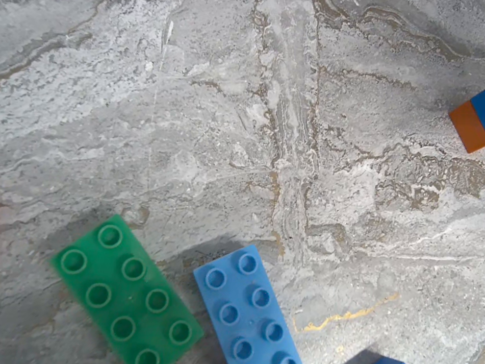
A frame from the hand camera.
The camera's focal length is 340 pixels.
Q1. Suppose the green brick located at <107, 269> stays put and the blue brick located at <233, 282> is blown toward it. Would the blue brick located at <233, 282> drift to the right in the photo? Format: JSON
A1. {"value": "no"}

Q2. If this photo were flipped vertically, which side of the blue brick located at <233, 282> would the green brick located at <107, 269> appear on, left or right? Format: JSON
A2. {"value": "left"}

